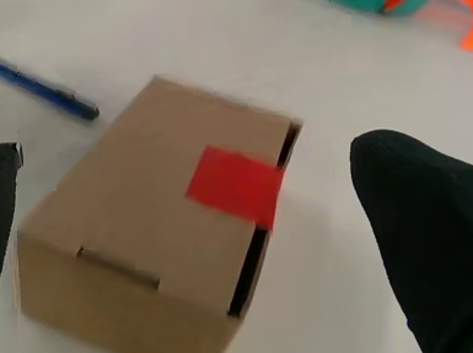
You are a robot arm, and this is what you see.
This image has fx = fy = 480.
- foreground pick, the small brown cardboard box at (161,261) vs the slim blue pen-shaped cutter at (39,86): The small brown cardboard box
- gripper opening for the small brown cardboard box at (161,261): 9.4 cm
